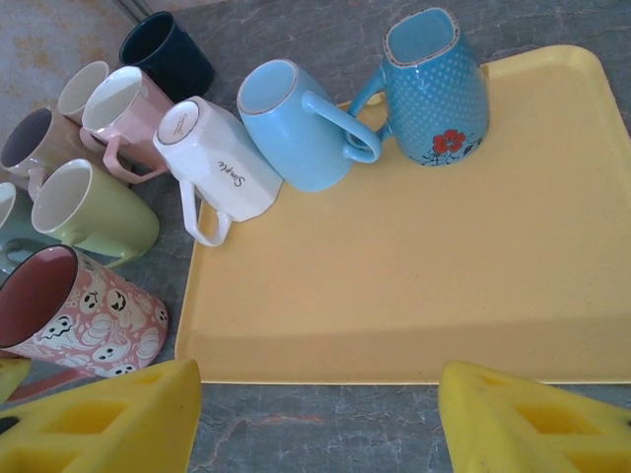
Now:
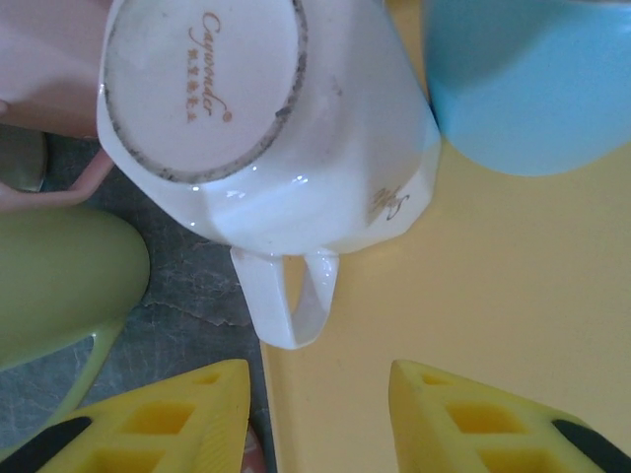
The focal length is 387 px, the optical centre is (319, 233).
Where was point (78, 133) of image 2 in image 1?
[147, 163]
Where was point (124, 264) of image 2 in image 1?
[147, 223]
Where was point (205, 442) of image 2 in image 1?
on the gripper
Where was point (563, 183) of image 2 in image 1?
[321, 195]
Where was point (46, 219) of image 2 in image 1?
[124, 188]
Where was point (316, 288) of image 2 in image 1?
[219, 229]
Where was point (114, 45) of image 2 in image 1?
[163, 119]
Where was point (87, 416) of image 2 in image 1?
on the gripper
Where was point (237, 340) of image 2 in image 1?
[185, 264]
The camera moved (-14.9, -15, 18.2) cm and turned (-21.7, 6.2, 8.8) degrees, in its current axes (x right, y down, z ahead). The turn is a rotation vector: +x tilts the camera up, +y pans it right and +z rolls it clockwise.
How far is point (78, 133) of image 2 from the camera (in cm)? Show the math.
Match in image 1: (147, 163)
Lens distortion: small
With the camera's turn undone = (147, 163) rotated by (21.7, -6.2, -8.8) degrees = (39, 21)
Parallax in y = 21 - 133 = -112 px
Pixels from centre = 21 - 233 = -212 px
Depth = (focal length · move down - pixels from centre · move ahead) / parallax = (387 · (-15) - (-212) · 18.2) / (-112) = (-5805 - (-3858.4)) / (-112) = -1946.6 / (-112) = 17.4 cm
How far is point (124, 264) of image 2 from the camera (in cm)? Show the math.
Match in image 1: (147, 223)
Lens distortion: small
With the camera's turn undone = (147, 223) rotated by (21.7, -6.2, -8.8) degrees = (67, 98)
Parallax in y = 98 - 264 = -166 px
Pixels from centre = 98 - 233 = -135 px
Depth = (focal length · move down - pixels from centre · move ahead) / parallax = (387 · (-15) - (-135) · 18.2) / (-166) = (-5805 - (-2457)) / (-166) = -3348 / (-166) = 20.2 cm
